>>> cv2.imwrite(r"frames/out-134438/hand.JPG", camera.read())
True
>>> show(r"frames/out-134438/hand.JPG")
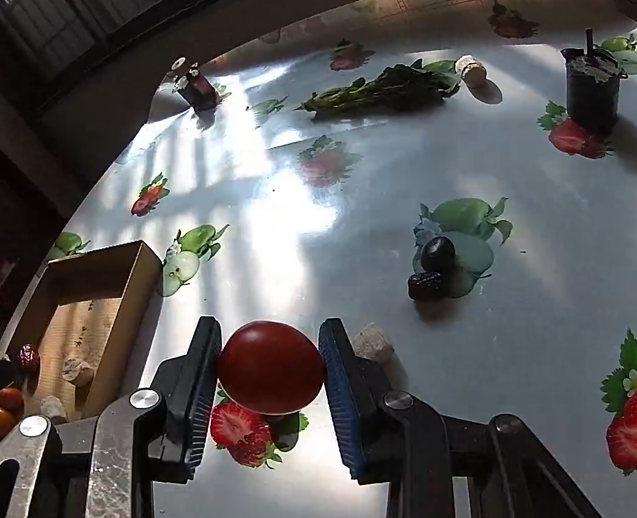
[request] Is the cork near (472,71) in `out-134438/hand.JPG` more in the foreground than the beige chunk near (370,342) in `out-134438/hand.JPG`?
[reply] No.
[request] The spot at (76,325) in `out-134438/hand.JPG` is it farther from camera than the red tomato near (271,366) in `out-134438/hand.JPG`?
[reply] Yes.
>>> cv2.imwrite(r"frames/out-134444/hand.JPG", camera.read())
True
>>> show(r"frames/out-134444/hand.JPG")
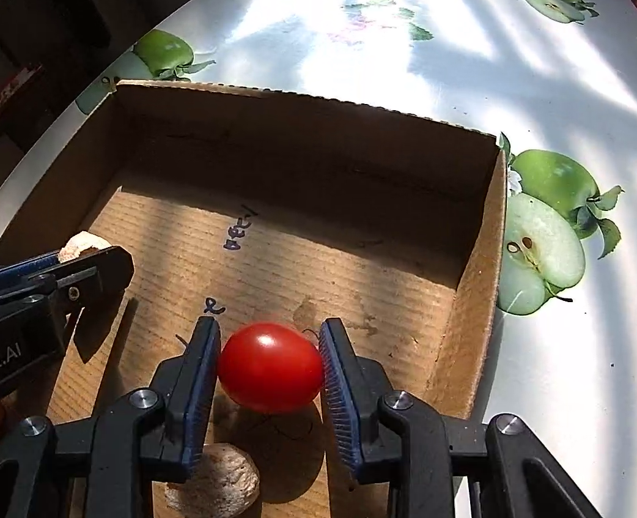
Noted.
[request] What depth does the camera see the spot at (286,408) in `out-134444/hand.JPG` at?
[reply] 4.1 inches.
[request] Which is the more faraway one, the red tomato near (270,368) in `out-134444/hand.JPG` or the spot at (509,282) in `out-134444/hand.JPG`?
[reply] The spot at (509,282) in `out-134444/hand.JPG`.
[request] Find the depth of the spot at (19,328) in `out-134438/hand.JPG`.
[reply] 14.2 inches.
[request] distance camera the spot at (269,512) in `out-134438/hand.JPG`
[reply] 7.6 inches.
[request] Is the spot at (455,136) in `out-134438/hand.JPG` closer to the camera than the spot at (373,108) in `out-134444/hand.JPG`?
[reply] No.
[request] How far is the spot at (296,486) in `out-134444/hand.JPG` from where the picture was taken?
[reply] 4.5 inches.
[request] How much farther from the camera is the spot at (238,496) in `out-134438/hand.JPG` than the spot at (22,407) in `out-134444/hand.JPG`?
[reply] 2.9 inches.
